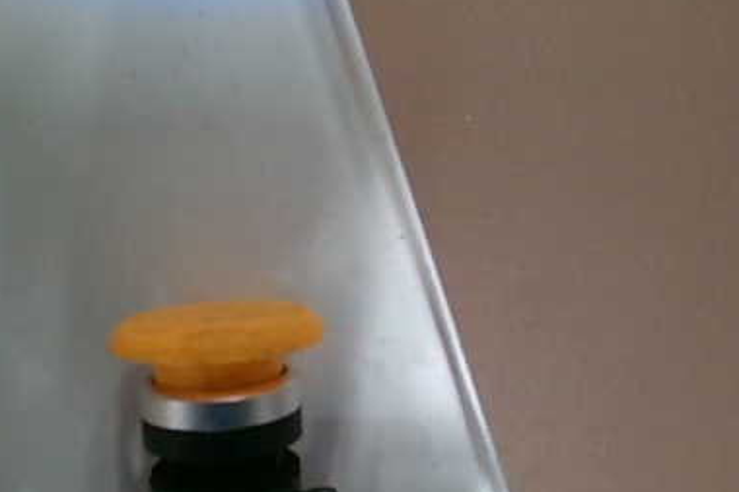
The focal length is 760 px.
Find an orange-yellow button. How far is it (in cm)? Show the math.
Position in the image: (211, 347)
Edge pixels: (113, 353), (313, 344)
Span in the image = sqrt((313 - 113)^2 + (353 - 344)^2) = 200 px
Actual span: about 3.8 cm
Distance from the camera = focal length * actual span / span in the image = 760 * 3.8 / 200 = 14.4 cm
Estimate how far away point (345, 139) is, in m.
0.157
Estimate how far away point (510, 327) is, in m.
0.371
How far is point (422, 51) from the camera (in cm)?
35.8
